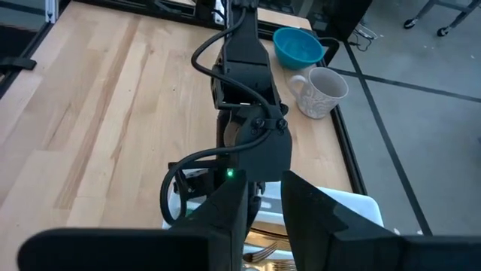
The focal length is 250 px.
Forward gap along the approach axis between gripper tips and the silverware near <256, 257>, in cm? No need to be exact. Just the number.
20
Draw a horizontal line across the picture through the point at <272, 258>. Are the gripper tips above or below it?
above
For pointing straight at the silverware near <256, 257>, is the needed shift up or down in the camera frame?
down
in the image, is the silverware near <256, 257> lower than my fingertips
yes
